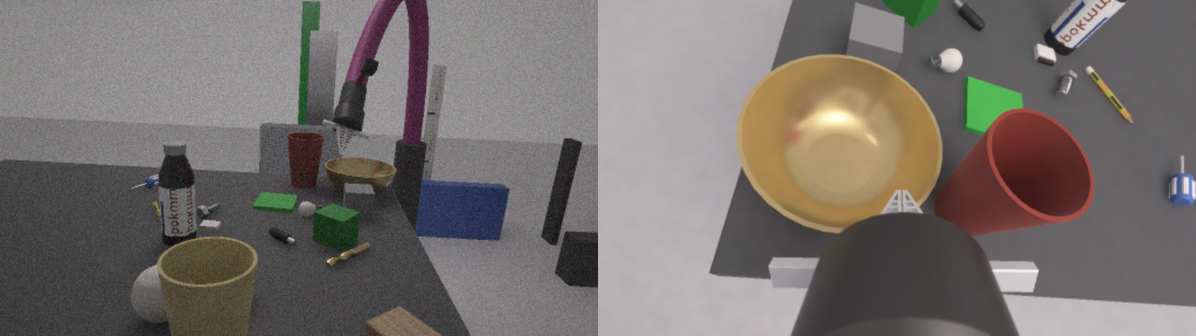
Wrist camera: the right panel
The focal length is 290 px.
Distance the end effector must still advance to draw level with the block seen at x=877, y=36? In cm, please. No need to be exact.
12cm
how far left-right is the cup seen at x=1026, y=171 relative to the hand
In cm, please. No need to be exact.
Right: 10cm
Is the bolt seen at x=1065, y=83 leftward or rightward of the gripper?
Right
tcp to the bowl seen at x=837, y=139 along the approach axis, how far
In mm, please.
79mm
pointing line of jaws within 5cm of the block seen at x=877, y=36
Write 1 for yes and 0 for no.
0
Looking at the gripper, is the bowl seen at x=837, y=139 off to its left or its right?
Left
